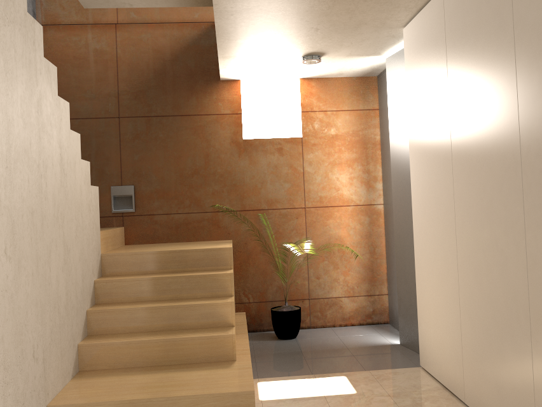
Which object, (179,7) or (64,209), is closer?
(64,209)

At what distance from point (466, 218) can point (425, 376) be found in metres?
1.33

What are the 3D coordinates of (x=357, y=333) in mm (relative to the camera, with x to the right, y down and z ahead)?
(828, 1235, 5393)

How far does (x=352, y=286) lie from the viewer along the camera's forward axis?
572cm

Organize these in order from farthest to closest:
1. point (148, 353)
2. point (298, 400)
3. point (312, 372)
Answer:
point (312, 372)
point (148, 353)
point (298, 400)

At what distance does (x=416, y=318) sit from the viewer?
4.61 meters

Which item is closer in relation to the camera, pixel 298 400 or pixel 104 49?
pixel 298 400

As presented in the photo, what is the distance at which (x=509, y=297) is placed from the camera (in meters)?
2.72

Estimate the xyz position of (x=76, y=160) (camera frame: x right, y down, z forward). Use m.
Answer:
(-1.35, -0.30, 3.95)

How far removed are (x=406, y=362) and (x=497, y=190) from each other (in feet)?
6.73

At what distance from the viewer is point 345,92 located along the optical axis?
5.72 meters

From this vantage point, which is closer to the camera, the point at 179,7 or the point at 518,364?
the point at 518,364

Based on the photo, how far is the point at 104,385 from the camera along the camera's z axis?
3.48m

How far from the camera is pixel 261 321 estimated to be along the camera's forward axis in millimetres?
5651

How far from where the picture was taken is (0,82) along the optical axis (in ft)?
8.81

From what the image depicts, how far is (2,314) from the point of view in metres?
2.62

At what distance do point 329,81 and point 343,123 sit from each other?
1.48ft

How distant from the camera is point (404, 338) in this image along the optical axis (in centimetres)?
482

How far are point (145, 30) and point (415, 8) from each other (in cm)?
292

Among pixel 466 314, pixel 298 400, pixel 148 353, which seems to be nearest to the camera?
pixel 466 314

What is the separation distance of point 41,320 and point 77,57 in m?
3.24

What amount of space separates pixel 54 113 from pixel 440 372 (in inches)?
117

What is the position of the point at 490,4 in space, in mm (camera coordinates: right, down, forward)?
(1085, -985, 2749)
